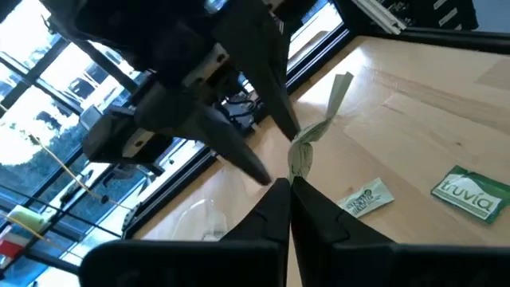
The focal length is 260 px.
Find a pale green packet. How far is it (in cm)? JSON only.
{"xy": [372, 196], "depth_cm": 29.1}
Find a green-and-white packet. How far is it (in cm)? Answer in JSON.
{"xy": [300, 158], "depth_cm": 11.3}
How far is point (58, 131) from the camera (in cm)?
284.3
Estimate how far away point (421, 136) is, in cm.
29.9
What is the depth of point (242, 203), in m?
0.44
